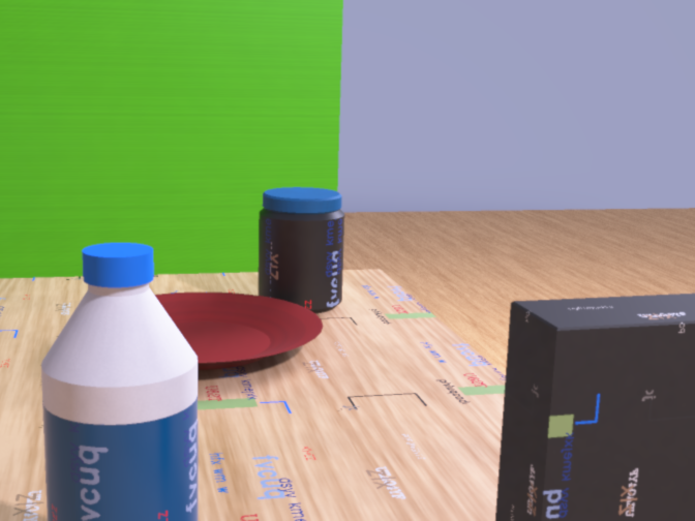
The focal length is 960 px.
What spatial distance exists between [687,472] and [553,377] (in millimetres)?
71

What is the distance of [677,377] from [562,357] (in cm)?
4.8

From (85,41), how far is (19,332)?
0.542 m

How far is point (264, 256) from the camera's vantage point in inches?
36.04

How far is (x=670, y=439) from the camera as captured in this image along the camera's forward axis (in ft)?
1.169

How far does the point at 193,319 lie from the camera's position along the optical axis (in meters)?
0.869

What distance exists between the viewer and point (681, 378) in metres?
0.351

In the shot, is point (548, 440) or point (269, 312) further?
point (269, 312)

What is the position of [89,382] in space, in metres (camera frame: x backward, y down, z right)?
(-0.388, 0.050, -0.106)

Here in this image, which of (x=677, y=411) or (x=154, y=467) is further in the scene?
(x=154, y=467)

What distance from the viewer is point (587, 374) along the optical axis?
0.340m

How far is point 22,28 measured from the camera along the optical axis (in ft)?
4.000

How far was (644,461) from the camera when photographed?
35.5cm

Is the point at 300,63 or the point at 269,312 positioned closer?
the point at 269,312

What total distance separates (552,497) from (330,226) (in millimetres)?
574

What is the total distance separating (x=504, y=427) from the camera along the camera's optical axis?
0.377 m

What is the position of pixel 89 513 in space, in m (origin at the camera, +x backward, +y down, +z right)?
(-0.400, 0.107, -0.109)
